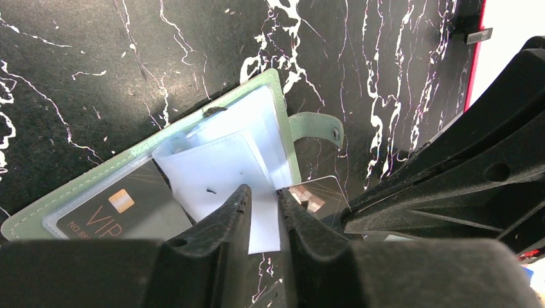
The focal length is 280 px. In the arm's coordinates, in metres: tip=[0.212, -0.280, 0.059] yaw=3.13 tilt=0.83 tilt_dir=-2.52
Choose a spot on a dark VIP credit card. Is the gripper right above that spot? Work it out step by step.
Dark VIP credit card: pixel (135, 205)
Spot straight below the gripper: (263, 189)
Error right in the picture ≈ -0.055 m
Error up in the picture ≈ -0.004 m
Picture right, in the arm's axes = (cos(yaw), sin(yaw)) = (cos(3.13), sin(3.13)) = (-1.000, 0.012)
Picture up, in the arm's axes = (-sin(yaw), cos(yaw)) = (-0.012, -1.000)
Move = error right × picture right + error up × picture up = -0.055 × (-1.000, 0.012) + (-0.004) × (-0.012, -1.000) = (0.055, 0.003) m
Goal = tip + move = (0.212, -0.280) + (0.055, 0.003) = (0.267, -0.277) m
Length of the move = √(0.055² + 0.003²) = 0.055 m
Lined up (within 0.02 m)? 0.055 ≥ 0.02, so no
